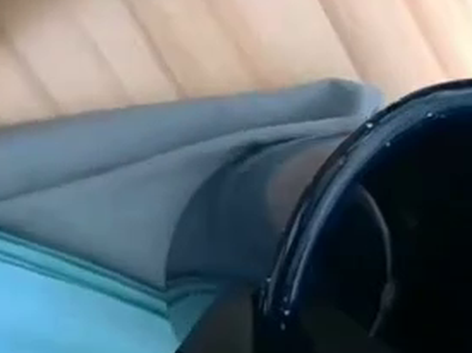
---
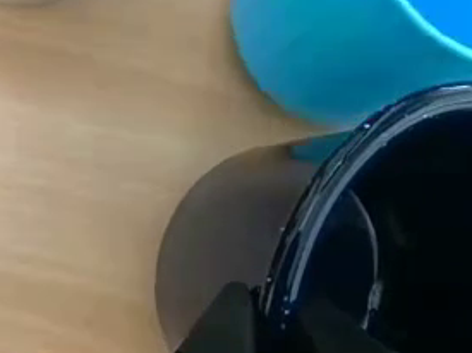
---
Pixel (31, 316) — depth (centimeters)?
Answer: 18 centimetres
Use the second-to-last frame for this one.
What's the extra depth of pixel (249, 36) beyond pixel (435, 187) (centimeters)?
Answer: 3 centimetres
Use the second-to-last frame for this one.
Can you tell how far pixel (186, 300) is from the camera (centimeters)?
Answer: 17 centimetres
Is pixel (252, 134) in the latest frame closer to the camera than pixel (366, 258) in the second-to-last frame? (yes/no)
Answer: no
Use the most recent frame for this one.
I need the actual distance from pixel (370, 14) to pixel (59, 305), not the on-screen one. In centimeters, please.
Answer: 13 centimetres
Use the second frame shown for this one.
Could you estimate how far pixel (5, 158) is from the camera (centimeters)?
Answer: 18 centimetres
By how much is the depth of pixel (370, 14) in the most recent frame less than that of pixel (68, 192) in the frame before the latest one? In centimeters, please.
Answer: 5 centimetres
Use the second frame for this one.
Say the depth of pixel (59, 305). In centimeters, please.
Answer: 18 centimetres
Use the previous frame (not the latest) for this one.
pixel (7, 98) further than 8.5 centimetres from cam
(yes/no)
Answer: yes
